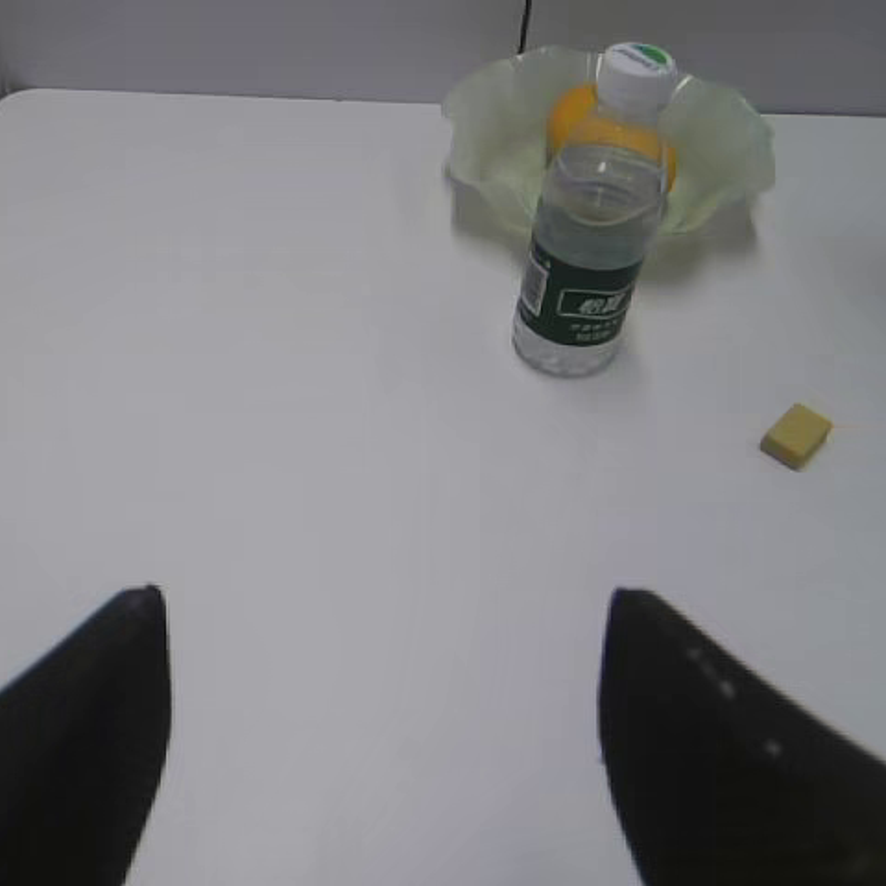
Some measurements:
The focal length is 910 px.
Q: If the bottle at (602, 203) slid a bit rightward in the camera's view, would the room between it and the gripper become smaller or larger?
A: Larger
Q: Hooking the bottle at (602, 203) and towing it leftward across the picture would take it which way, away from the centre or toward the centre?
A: Toward the centre
